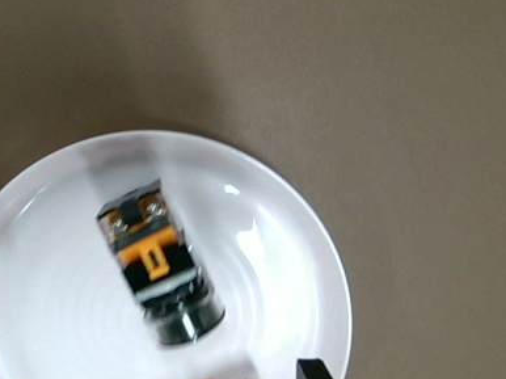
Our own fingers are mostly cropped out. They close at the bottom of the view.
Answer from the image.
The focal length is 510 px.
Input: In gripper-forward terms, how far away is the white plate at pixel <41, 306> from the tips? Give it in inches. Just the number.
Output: 2.9
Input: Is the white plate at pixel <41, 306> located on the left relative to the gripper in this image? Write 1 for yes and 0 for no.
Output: 1
